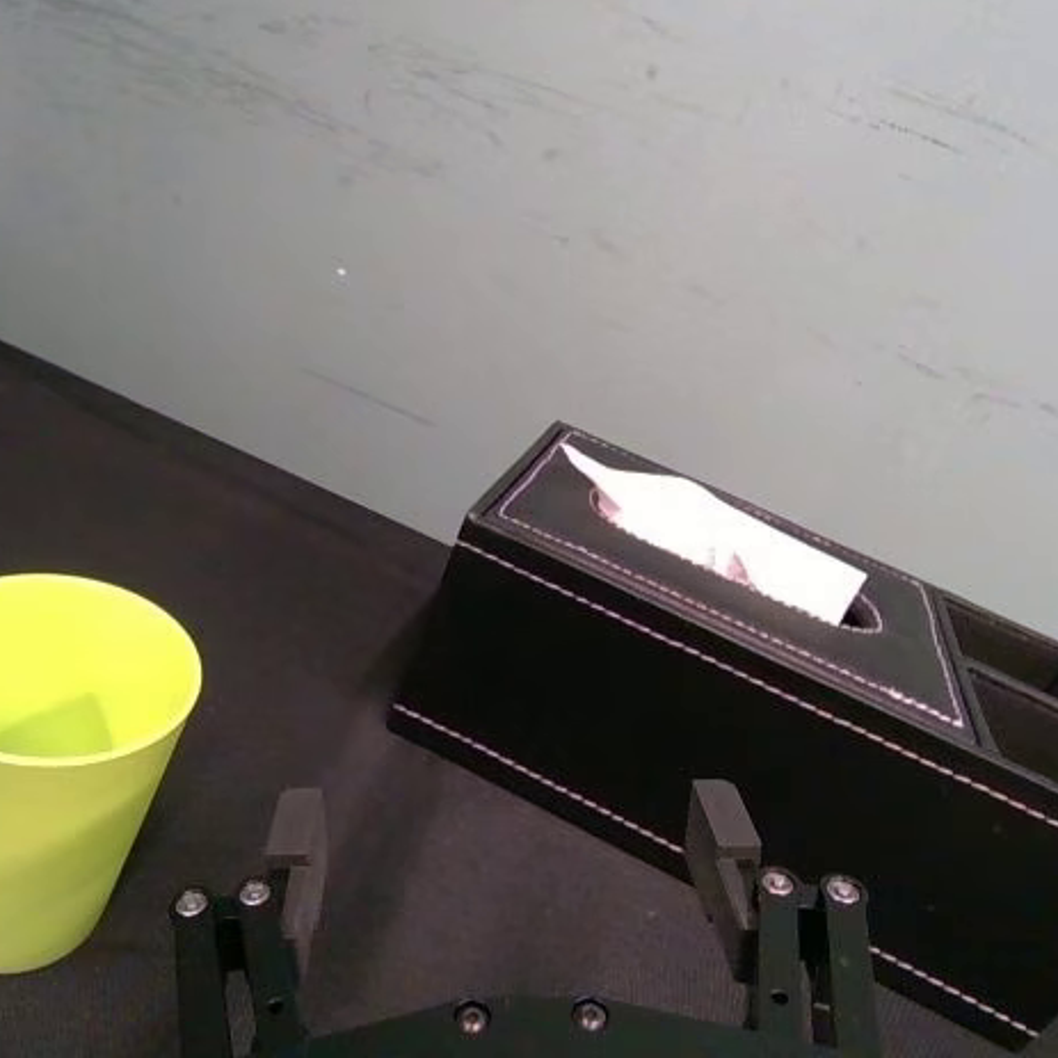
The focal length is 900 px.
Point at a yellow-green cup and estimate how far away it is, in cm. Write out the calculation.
Pixel: (46, 686)
Opposite edges: (34, 575), (78, 942)
Span in pixels = sqrt((78 - 34)**2 + (942 - 575)**2) = 370 px
Physical span ~ 9.2 cm
Depth = focal length * physical span / span in pixels = 900 * 9.2 / 370 = 22.4 cm
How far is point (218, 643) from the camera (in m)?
0.35
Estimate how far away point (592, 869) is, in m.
0.31
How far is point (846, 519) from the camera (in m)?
0.65
